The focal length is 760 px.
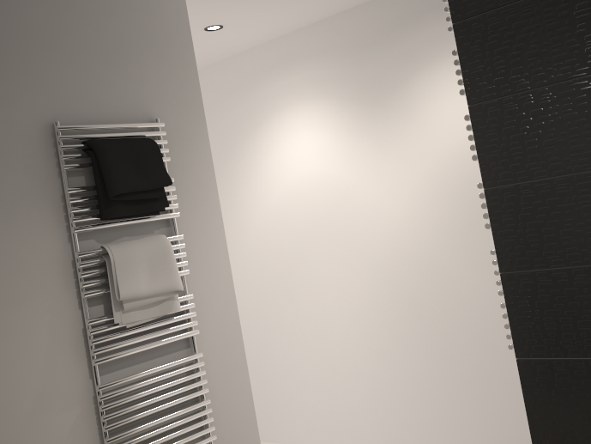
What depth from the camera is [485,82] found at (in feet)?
8.03

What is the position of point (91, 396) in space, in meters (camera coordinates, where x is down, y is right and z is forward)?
(0.60, -0.71, 2.68)

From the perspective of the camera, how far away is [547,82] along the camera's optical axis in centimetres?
231

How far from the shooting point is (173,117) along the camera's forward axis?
3089 mm

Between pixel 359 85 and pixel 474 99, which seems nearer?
pixel 474 99

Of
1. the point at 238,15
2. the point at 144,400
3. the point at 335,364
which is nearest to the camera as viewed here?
the point at 144,400

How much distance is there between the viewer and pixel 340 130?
439 cm

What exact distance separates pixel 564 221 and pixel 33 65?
6.12ft

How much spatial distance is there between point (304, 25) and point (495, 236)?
2.36m

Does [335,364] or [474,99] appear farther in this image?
[335,364]

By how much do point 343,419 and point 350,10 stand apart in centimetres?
241

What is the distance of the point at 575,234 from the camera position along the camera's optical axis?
2318mm

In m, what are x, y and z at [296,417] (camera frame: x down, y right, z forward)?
(1.24, 0.01, 4.92)

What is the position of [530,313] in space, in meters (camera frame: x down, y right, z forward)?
(0.29, 0.75, 2.45)

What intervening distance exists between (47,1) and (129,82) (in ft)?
1.39

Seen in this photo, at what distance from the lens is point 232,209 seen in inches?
200

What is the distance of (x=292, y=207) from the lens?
15.5 feet

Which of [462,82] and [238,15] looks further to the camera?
[238,15]

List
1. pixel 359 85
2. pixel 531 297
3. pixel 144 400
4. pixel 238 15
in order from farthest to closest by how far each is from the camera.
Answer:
1. pixel 359 85
2. pixel 238 15
3. pixel 144 400
4. pixel 531 297

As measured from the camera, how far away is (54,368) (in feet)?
8.51

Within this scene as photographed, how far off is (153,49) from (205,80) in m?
2.07

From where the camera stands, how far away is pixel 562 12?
2.25 meters

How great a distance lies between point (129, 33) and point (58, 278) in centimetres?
101
